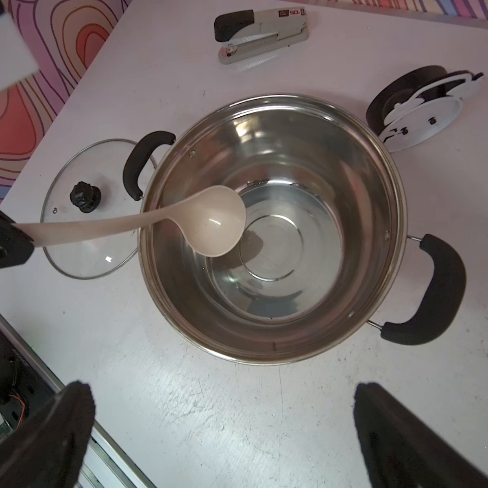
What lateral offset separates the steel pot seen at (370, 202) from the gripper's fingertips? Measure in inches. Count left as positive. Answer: -5.7
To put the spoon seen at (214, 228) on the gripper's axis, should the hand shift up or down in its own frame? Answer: down
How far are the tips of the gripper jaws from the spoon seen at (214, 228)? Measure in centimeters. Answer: 25.7
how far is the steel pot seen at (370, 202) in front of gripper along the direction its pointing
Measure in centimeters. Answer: 20.7
